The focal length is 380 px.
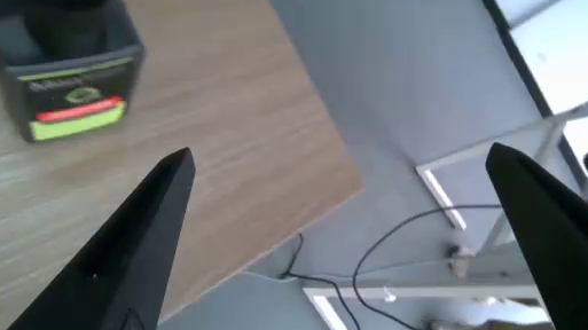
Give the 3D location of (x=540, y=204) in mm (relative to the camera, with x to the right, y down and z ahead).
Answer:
(62, 10, 90)

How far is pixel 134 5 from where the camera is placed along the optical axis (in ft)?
0.958

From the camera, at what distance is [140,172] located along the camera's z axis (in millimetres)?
265

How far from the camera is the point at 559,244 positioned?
8.2 cm

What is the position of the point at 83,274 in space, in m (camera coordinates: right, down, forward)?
(-0.042, 0.022, 0.075)

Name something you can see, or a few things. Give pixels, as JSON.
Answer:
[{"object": "dark container", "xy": [59, 70]}]

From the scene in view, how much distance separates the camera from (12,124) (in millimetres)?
230

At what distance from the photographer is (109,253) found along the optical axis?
8.1 cm

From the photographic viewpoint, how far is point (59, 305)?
0.068m

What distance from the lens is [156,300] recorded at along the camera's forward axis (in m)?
0.091

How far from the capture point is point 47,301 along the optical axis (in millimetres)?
69

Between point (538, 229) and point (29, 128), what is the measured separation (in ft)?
0.828
